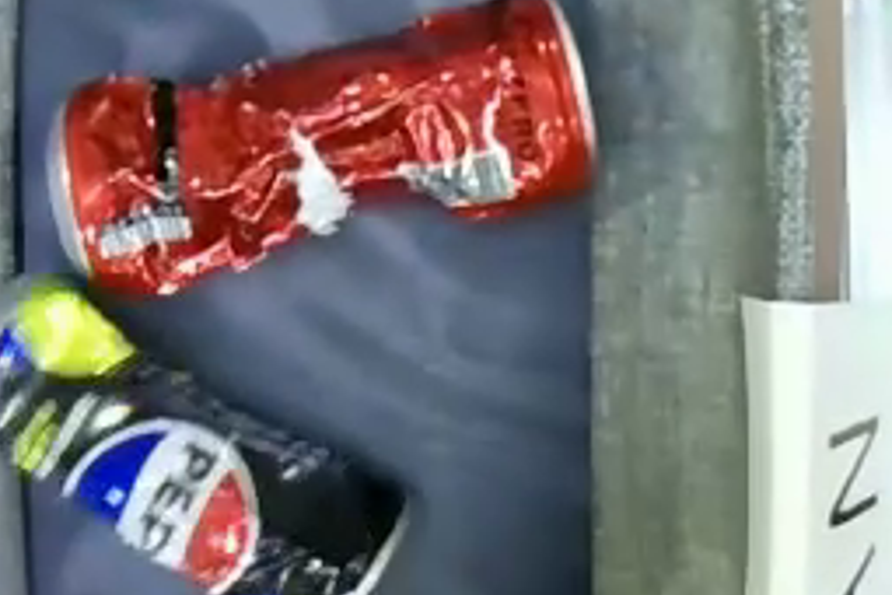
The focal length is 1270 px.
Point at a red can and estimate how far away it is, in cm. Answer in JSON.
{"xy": [183, 183], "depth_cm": 29.1}
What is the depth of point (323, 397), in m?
0.340
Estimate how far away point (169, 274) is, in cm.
30.2
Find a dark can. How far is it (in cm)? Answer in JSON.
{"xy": [253, 509], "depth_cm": 29.4}
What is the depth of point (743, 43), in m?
0.279
